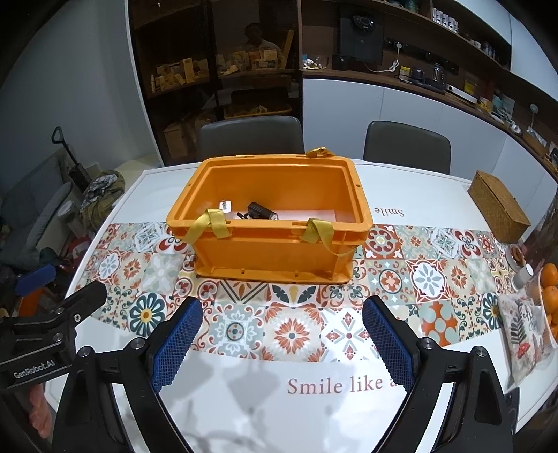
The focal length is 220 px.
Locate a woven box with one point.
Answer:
[499,207]

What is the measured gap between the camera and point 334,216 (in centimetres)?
45.6

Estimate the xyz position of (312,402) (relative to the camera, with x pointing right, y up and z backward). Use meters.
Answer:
(0.043, -0.235, -0.244)

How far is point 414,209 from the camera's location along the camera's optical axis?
49.6 cm

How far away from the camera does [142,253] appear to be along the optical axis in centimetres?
43.3

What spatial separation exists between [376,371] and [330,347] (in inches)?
3.46

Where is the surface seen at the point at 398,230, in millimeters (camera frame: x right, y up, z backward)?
(270, 23, -451)

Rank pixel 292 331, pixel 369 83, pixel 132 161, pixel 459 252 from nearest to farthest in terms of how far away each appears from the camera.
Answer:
1. pixel 292 331
2. pixel 459 252
3. pixel 369 83
4. pixel 132 161

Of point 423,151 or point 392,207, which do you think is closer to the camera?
point 392,207

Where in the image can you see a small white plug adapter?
(226, 206)

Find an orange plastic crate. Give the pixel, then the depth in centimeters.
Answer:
[272,254], 33.2 centimeters

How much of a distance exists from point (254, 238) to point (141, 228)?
39.3 centimetres

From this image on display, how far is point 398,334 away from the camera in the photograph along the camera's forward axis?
7.7 cm

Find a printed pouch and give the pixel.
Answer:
[523, 331]

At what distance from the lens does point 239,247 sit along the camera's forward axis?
31.8 cm

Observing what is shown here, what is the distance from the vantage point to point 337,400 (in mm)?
243

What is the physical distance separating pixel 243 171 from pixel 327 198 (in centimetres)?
18.3

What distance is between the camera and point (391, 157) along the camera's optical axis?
2.100 ft

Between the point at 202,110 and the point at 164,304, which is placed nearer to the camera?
the point at 164,304

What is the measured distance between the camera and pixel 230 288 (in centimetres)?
37.5

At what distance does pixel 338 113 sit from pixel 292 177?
70.7 centimetres
